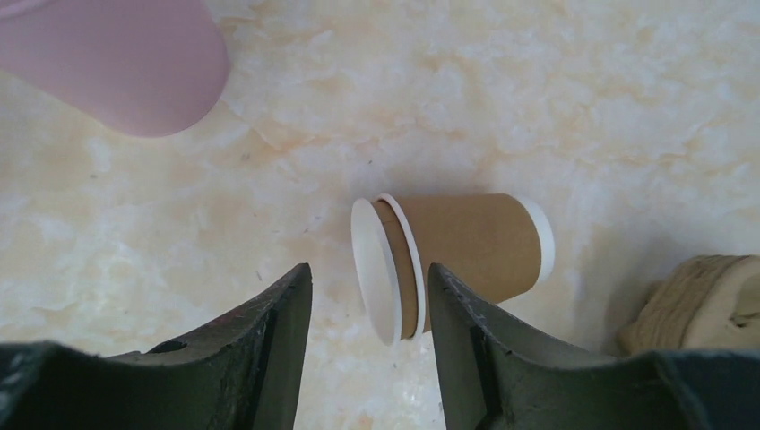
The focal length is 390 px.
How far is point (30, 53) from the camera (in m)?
0.15
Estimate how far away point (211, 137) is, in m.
0.27
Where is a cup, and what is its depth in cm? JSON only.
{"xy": [481, 233], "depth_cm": 21.8}
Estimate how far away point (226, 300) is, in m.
0.26
